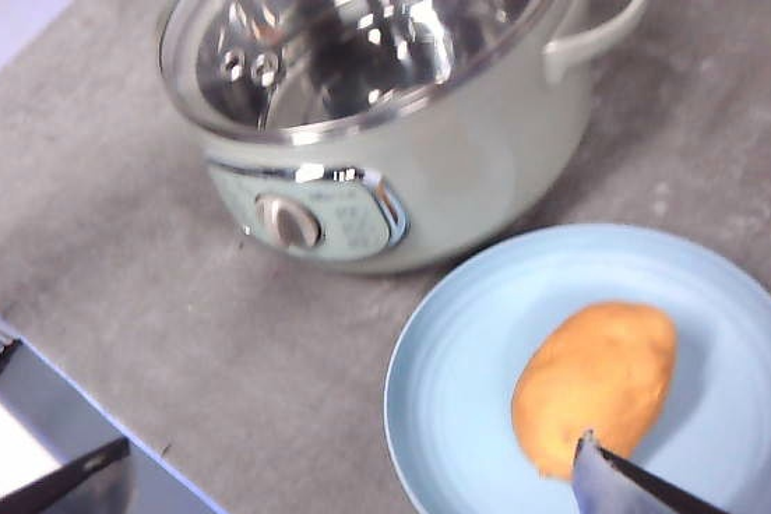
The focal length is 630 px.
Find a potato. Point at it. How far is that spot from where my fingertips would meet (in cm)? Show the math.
Where the fingertips would meet: at (355, 455), depth ≈ 13.4 cm
Potato: at (598, 376), depth ≈ 27.5 cm
Forward = object depth − fingertip depth = 27.5 − 13.4 = 14.1 cm
Right of the fingertips ≈ 10.5 cm
Down from the fingertips ≈ -0.7 cm
Straight-line distance = √(forward² + right² + down²) = √(14.1² + 10.5² + (-0.7)²) = 17.6 cm
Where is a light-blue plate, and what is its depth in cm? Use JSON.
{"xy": [718, 443], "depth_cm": 29.8}
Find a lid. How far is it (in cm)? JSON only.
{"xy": [259, 70], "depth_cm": 41.5}
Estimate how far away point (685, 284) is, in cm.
33.4
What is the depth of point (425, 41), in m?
0.436
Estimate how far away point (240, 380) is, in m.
0.410
